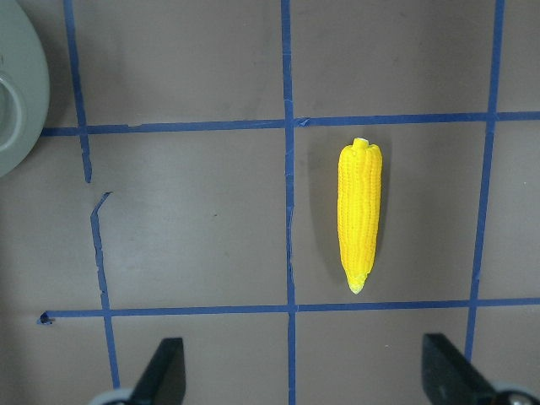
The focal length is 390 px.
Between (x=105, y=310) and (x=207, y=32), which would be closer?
(x=207, y=32)

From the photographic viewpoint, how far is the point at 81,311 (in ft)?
1.702

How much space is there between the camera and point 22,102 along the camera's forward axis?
35.9 centimetres

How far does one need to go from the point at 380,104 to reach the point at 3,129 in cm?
39.0

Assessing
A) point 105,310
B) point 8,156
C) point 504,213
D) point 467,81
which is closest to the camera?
point 8,156

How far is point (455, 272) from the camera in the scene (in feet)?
1.654

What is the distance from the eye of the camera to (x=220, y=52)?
44.2cm

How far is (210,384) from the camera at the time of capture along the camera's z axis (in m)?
0.545

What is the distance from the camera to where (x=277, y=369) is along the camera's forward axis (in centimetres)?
53.9

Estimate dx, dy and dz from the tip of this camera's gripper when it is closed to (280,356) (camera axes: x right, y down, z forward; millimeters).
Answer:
(1, 150, 374)

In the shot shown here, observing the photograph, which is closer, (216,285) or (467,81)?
(467,81)

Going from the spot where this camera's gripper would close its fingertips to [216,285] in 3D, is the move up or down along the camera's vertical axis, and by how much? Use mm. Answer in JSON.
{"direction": "down", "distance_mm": 49}

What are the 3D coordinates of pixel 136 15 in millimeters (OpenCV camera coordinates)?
(-149, -208, 432)

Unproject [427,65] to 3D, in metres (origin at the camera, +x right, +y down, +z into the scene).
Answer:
(0.177, -0.157, 0.444)

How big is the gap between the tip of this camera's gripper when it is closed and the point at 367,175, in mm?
296

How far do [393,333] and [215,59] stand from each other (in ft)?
1.363

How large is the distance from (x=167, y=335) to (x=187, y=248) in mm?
129

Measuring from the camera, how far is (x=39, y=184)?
0.478 meters

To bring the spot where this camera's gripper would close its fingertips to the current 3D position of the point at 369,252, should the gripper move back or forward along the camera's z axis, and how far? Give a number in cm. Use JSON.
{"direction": "forward", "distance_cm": 29.7}

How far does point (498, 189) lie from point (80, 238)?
0.523 m

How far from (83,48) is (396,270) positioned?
0.460 m

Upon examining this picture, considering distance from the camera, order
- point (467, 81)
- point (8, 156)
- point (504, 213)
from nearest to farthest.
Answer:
point (8, 156) < point (467, 81) < point (504, 213)

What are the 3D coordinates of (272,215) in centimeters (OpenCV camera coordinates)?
(0.1, 1.5, 48.7)

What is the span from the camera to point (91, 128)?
1.515 ft

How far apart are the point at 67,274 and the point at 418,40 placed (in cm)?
51.5

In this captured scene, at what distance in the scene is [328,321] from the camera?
1.711ft

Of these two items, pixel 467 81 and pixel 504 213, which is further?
pixel 504 213
